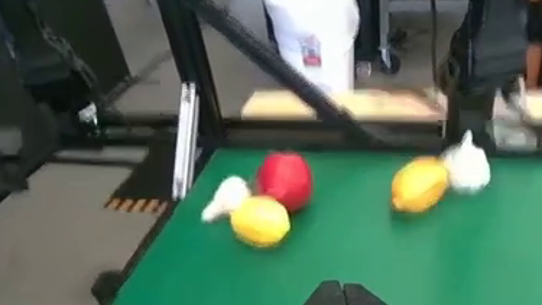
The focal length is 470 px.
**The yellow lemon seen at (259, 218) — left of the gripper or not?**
yes

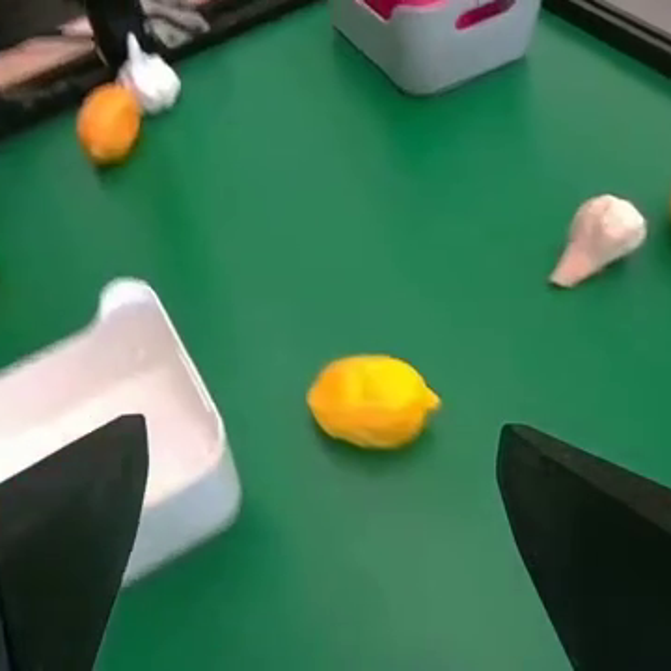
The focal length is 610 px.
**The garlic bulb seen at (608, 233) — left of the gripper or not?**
no

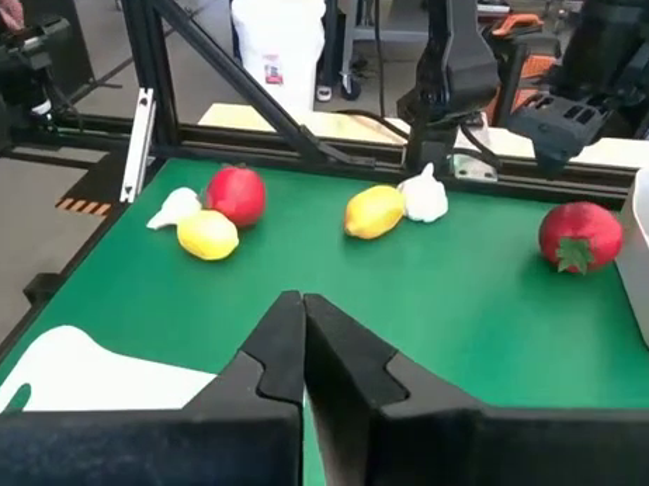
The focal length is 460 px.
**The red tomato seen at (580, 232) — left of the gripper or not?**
no

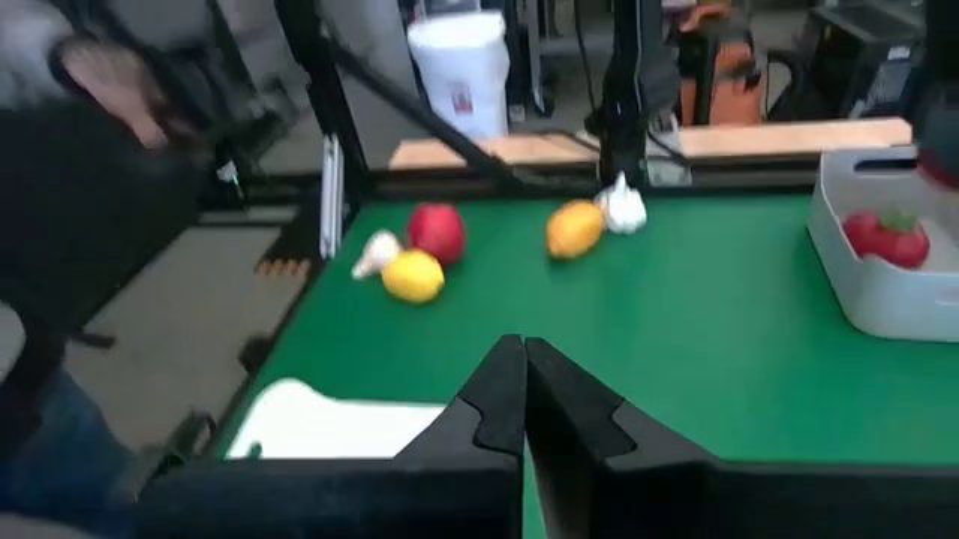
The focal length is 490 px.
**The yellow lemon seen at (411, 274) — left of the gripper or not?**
yes

